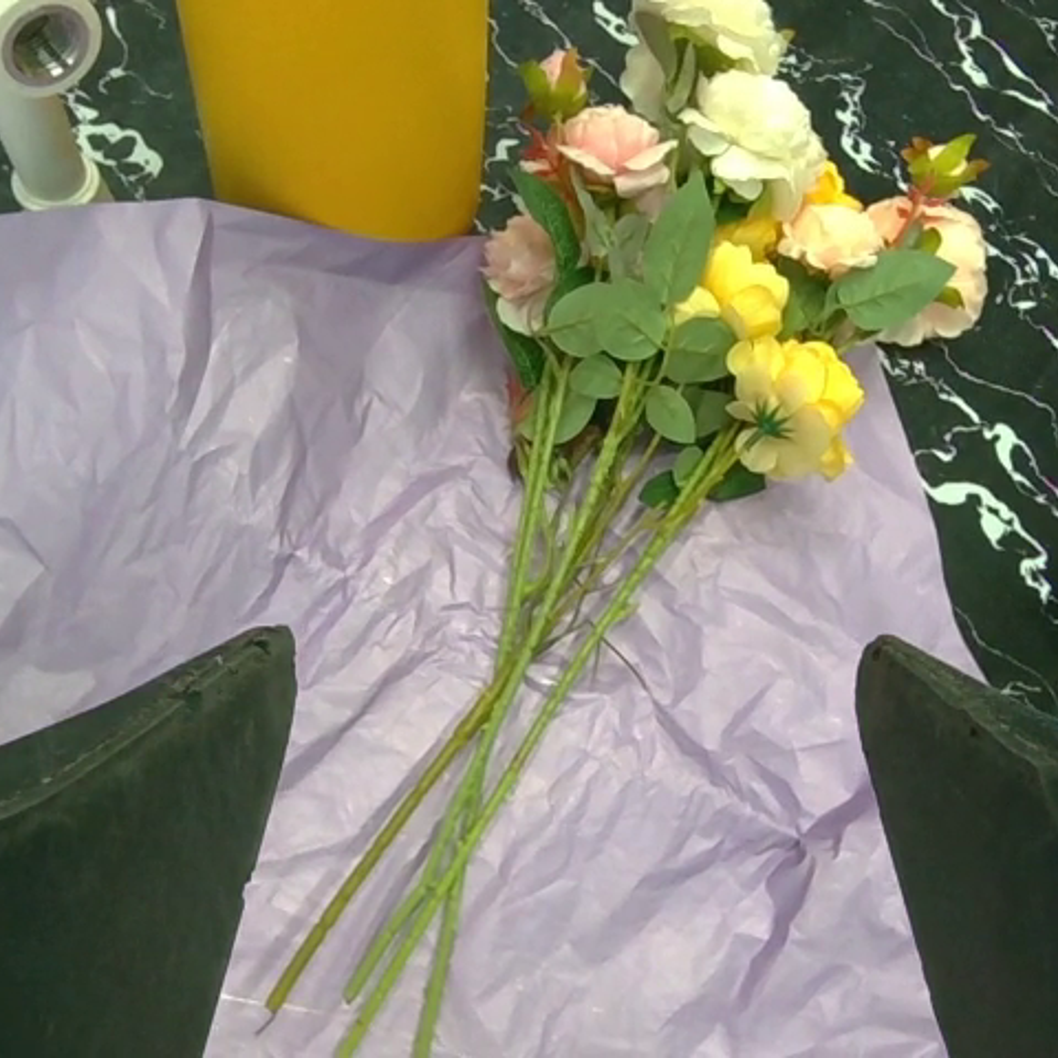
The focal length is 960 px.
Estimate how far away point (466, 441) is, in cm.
44.2
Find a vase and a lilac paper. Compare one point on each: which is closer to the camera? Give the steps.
Vase: pixel (340, 82), depth ~ 32.2 cm
Lilac paper: pixel (100, 435), depth ~ 36.2 cm
Depths: 32.2 < 36.2
Closer to the camera: vase
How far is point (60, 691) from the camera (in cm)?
37.1
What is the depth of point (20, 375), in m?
0.355
